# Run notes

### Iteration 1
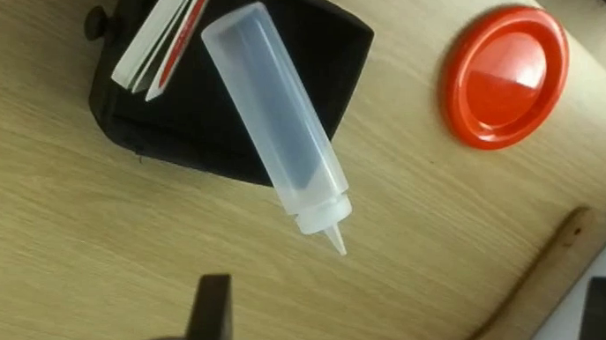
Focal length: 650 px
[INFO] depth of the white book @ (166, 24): 38.2 cm
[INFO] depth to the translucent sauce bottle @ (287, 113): 45.1 cm

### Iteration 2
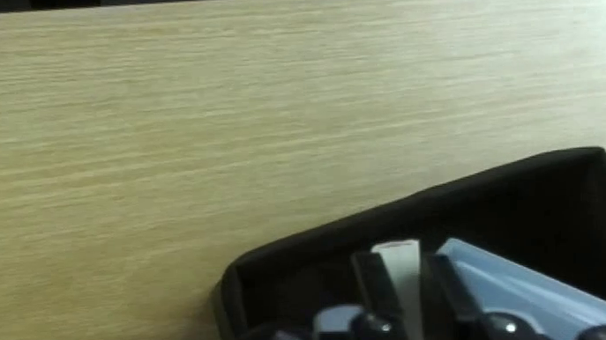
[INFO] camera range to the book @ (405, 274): 17.0 cm
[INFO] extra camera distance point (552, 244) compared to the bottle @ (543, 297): 4.8 cm
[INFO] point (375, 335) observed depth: 12.2 cm
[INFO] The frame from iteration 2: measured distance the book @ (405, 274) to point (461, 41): 20.5 cm
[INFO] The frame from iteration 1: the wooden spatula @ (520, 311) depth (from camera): 75.1 cm
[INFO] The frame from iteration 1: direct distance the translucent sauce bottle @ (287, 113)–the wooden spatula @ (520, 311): 44.9 cm
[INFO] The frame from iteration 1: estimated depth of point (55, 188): 49.5 cm
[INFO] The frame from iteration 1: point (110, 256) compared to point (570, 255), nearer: Point (110, 256)
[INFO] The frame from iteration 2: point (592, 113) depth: 34.6 cm
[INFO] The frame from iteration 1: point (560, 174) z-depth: 70.1 cm
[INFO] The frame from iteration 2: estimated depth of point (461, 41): 34.4 cm
